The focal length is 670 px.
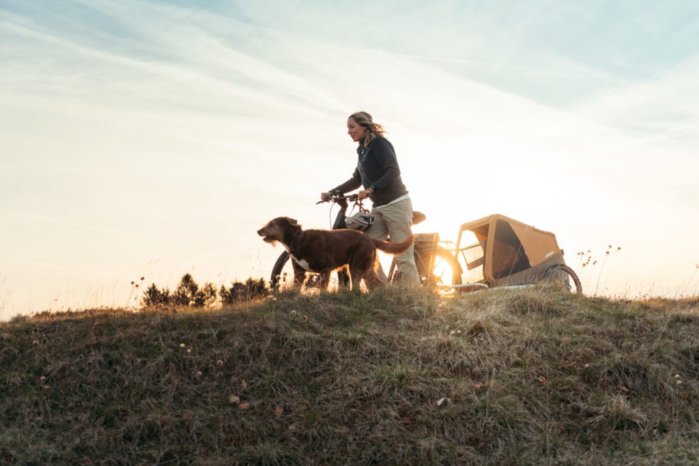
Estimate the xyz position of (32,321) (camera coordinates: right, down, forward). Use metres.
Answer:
(-3.99, 1.12, 8.42)

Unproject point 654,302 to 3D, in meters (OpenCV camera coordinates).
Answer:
(5.02, 1.14, 11.01)

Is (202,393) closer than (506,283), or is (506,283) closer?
(202,393)

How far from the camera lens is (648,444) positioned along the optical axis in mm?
6617

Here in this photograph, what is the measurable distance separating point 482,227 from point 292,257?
13.9 ft

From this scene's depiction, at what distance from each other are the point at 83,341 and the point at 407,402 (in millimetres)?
3753

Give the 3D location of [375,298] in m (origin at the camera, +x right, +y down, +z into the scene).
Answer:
(0.35, 0.88, 8.95)

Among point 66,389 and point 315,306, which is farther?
point 315,306

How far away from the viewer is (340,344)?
7.60 m

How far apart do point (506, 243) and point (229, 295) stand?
4.91 metres

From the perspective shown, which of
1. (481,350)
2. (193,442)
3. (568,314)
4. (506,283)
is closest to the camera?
(193,442)

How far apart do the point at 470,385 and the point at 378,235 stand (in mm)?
3070

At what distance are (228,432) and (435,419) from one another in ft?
6.58

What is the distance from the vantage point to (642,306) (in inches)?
403

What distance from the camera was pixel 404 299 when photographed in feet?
29.4

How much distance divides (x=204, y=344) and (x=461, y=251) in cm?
549

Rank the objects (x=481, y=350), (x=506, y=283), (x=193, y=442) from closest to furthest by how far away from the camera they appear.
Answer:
(x=193, y=442) → (x=481, y=350) → (x=506, y=283)

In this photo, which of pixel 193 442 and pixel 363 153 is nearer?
pixel 193 442

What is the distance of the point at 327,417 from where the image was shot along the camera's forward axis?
21.3 ft

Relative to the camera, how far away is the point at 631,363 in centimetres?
795

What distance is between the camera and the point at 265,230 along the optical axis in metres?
8.62

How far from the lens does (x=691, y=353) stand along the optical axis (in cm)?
862

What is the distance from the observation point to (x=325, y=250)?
8.74 m
